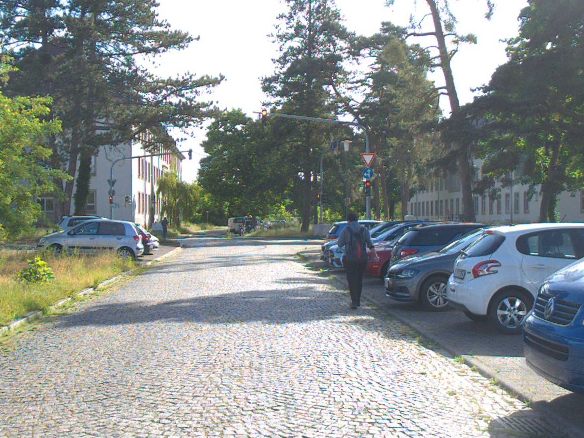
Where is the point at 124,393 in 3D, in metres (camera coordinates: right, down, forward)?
(-1.50, 1.49, 7.16)

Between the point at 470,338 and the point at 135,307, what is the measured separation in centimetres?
624

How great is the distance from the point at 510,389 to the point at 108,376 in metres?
3.99

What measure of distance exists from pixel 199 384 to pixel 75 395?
1117mm

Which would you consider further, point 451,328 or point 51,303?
point 51,303

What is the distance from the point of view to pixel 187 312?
13384mm

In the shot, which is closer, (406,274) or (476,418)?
(476,418)

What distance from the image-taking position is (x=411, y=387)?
24.9 feet

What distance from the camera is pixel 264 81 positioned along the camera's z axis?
241ft

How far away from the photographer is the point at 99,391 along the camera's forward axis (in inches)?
286

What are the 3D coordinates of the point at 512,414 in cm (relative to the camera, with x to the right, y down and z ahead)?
(190, 160, 704)

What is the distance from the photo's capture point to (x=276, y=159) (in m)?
72.6

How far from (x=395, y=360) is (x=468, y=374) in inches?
31.9

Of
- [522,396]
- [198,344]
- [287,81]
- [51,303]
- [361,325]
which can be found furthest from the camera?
[287,81]

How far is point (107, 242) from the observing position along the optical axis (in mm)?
28493

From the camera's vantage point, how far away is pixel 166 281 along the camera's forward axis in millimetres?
20359

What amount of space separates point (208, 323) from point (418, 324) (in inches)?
128

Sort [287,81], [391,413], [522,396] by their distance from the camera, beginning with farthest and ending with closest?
1. [287,81]
2. [522,396]
3. [391,413]

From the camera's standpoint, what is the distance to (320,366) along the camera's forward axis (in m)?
8.56

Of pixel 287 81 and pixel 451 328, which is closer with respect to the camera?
pixel 451 328

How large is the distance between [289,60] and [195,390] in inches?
2658

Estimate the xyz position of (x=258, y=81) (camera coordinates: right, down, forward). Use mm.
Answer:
(-3074, -12149, 74670)

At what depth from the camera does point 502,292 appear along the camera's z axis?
1156cm
